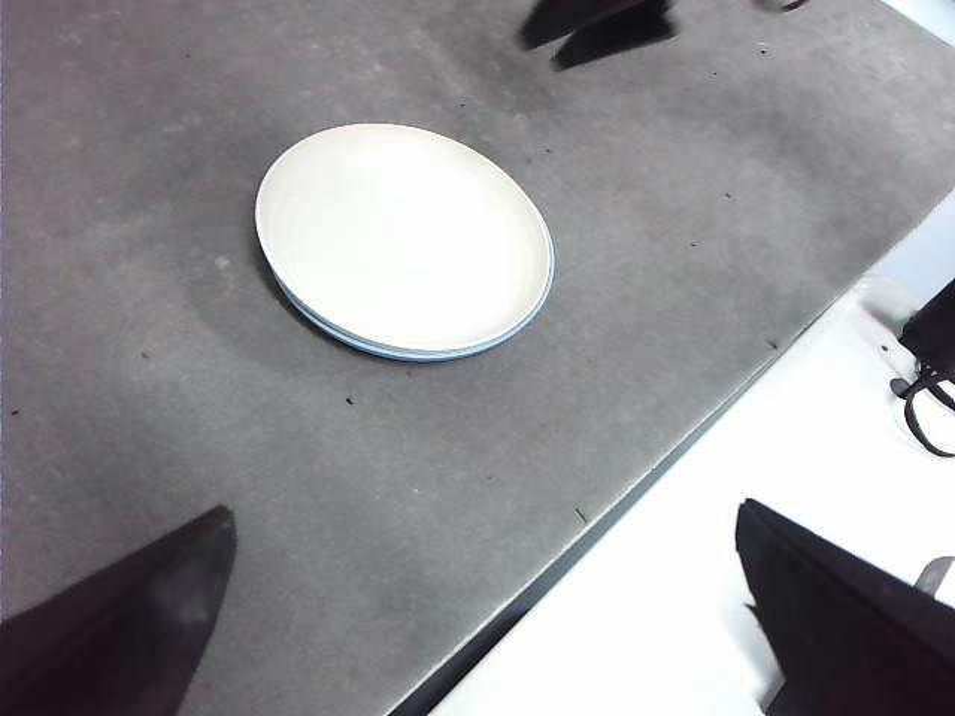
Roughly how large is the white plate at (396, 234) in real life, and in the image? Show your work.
Real size ≈ 20.3 cm
Edges: (263, 183), (543, 299)
Size in the image = √((543 − 263)² + (299 − 183)²) = 303 px
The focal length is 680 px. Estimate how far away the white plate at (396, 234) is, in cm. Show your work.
Depth = focal length × real size / size in the image = 680 × 20.3 / 303 = 45.6 cm
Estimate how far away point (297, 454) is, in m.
0.395
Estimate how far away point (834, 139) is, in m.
0.682
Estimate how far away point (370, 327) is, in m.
0.436
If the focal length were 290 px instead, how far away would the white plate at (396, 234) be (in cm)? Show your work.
Depth = focal length × real size / size in the image = 290 × 20.3 / 303 = 19.4 cm
